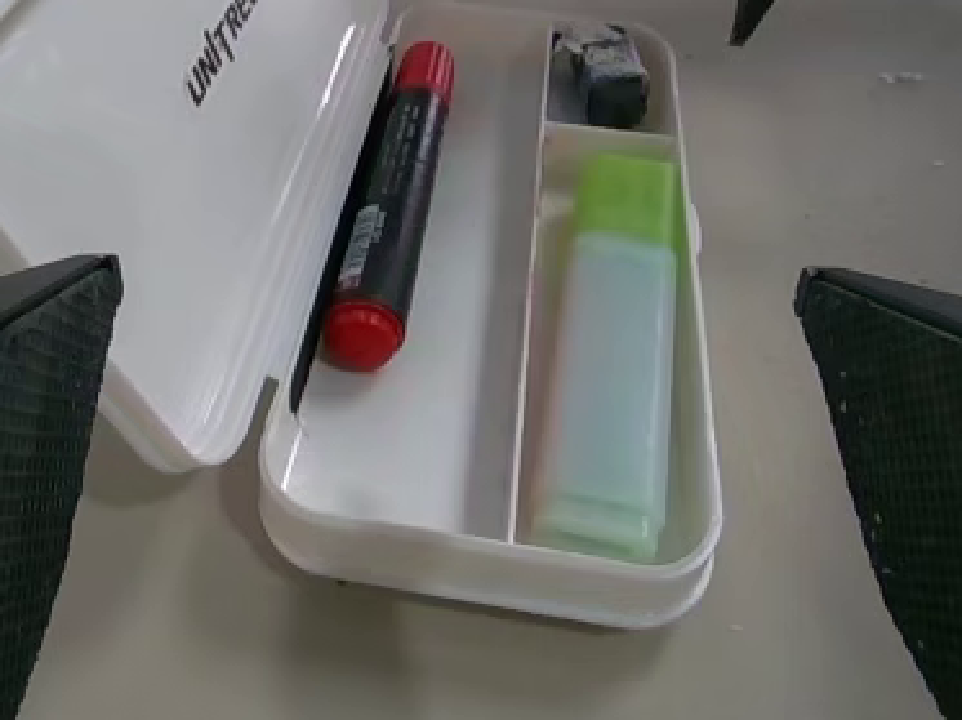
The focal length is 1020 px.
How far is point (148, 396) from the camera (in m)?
0.17
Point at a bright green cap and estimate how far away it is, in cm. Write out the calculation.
Pixel: (625, 194)
Edge pixels: (579, 191), (676, 204)
Apparent size = sqrt((676 - 579)**2 + (204 - 191)**2) = 98 px
Actual size ~ 2.3 cm
Depth = focal length * actual size / apparent size = 1020 * 2.3 / 98 = 23.9 cm
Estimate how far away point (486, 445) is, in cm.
20.9
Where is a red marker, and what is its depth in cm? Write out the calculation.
Pixel: (367, 318)
Edge pixels: (363, 199), (426, 213)
Apparent size = sqrt((426 - 363)**2 + (213 - 199)**2) = 65 px
Actual size ~ 1.5 cm
Depth = focal length * actual size / apparent size = 1020 * 1.5 / 65 = 23.5 cm
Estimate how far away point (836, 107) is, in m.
0.31
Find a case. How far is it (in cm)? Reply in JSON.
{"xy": [153, 96], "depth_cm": 19.7}
